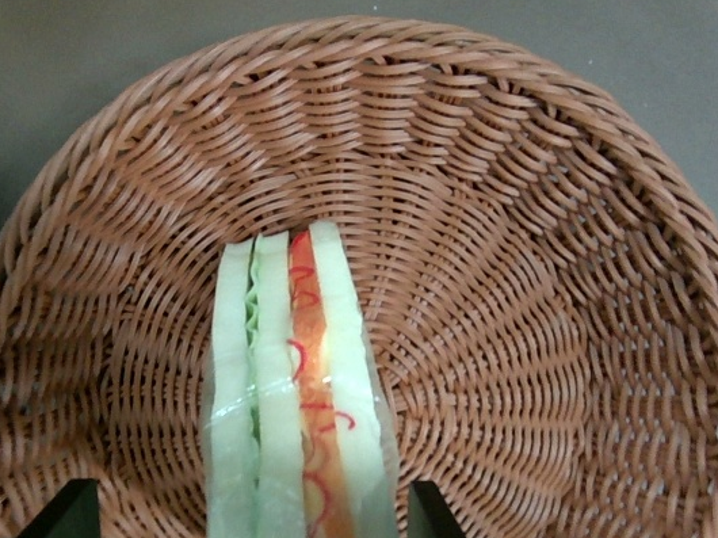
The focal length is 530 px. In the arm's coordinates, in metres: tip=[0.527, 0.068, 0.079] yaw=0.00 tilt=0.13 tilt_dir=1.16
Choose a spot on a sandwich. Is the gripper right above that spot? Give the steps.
Sandwich: at (296, 435)
Where the gripper would land: (257, 488)
Offset right in the picture ≈ 0.012 m
Offset up in the picture ≈ 0.020 m
Picture right, in the arm's axes = (cos(yaw), sin(yaw)) = (cos(0.00), sin(0.00)) = (1.000, 0.000)
Picture up, in the arm's axes = (-sin(yaw), cos(yaw)) = (0.000, 1.000)
Move = offset right * picture right + offset up * picture up = 0.012 * (1.000, 0.000) + 0.020 * (0.000, 1.000) = (0.012, 0.020) m
Goal = tip + move = (0.527, 0.068) + (0.012, 0.020) = (0.539, 0.088) m
Distance to move = sqrt(0.012^2 + 0.020^2) = 0.023 m
Lined up (within 0.02 m)? 0.023 >= 0.02, so no
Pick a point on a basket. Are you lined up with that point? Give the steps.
Basket: at (508, 259)
Where the gripper would land: (257, 488)
Offset right in the picture ≈ 0.110 m
Offset up in the picture ≈ 0.074 m
Picture right, in the arm's axes = (cos(yaw), sin(yaw)) = (cos(0.00), sin(0.00)) = (1.000, 0.000)
Picture up, in the arm's axes = (-sin(yaw), cos(yaw)) = (0.000, 1.000)
Move = offset right * picture right + offset up * picture up = 0.110 * (1.000, 0.000) + 0.074 * (0.000, 1.000) = (0.110, 0.074) m
Goal = tip + move = (0.527, 0.068) + (0.110, 0.074) = (0.637, 0.142) m
Distance to move = sqrt(0.110^2 + 0.074^2) = 0.133 m
Lined up (within 0.02 m)? 0.133 >= 0.02, so no
